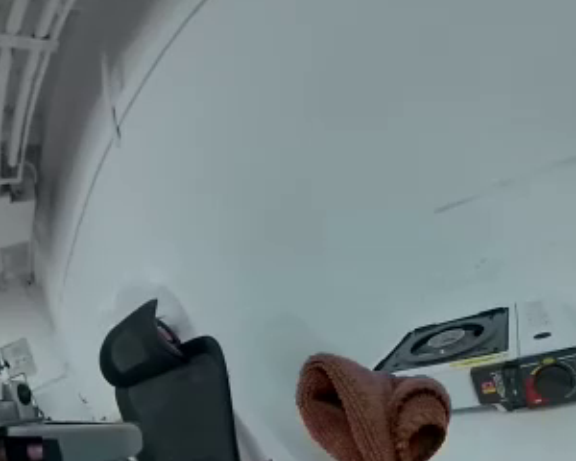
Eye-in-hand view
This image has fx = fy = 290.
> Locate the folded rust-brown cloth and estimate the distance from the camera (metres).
(379,408), 0.084 m
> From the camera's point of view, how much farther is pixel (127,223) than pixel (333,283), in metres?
about 0.822 m
